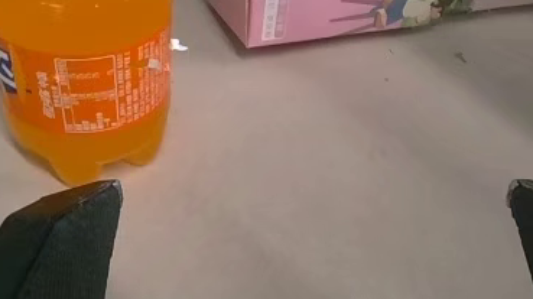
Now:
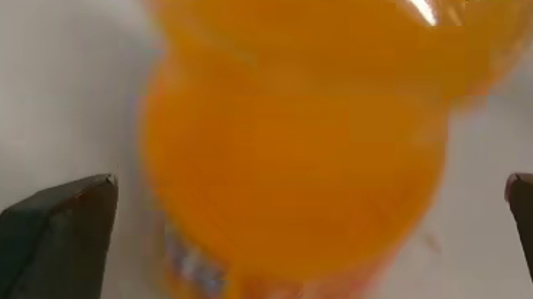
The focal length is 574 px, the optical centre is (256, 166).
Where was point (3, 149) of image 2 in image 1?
out of view
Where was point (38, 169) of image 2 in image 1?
out of view
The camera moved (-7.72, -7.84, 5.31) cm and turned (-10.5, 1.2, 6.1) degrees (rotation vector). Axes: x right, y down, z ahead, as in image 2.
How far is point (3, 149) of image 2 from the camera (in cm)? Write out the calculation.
Same point in image 1: out of view, so can't triangulate
Depth: about 17.1 cm
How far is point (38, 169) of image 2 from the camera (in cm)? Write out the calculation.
Same point in image 1: out of view, so can't triangulate
Depth: about 16.7 cm
